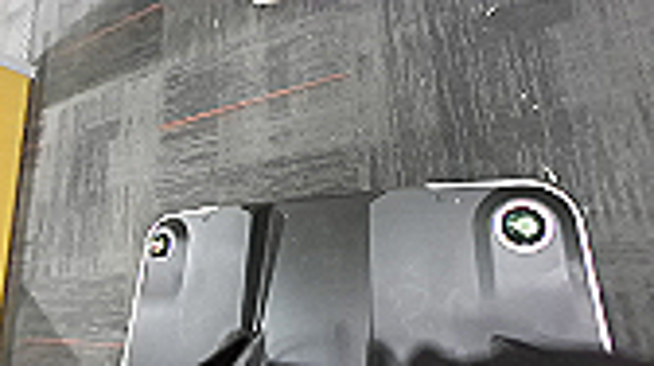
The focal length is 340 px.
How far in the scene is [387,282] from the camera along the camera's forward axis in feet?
1.350

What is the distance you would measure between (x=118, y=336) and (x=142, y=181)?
1.498 ft

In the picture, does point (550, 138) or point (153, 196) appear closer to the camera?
point (550, 138)

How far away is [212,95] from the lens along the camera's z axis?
3.223ft

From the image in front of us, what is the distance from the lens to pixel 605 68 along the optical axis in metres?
0.597

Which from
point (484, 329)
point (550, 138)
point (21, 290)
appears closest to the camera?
point (484, 329)

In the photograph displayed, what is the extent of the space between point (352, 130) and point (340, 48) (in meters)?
0.215

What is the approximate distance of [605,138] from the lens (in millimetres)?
580

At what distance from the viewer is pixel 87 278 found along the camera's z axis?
42.27 inches

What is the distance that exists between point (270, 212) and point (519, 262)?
35.6 centimetres

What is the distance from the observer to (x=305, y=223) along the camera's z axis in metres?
0.530

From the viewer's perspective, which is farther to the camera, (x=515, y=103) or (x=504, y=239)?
(x=515, y=103)

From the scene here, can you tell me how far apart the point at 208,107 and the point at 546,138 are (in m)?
0.830

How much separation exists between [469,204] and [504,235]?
51 mm

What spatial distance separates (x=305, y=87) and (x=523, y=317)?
0.679 m

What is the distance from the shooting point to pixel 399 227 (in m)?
0.422

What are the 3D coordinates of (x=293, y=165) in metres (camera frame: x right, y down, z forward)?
(-0.057, -0.050, 0.829)

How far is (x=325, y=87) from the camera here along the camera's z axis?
2.720ft

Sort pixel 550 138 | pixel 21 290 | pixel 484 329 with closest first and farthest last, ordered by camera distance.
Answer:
pixel 484 329, pixel 550 138, pixel 21 290

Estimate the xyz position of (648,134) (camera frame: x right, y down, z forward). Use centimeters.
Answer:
(54.5, -8.5, 55.5)

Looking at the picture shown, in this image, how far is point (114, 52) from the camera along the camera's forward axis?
3.991 feet

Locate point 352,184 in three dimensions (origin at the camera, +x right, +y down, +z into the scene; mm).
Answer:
(77, -2, 754)

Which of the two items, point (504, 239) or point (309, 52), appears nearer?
point (504, 239)
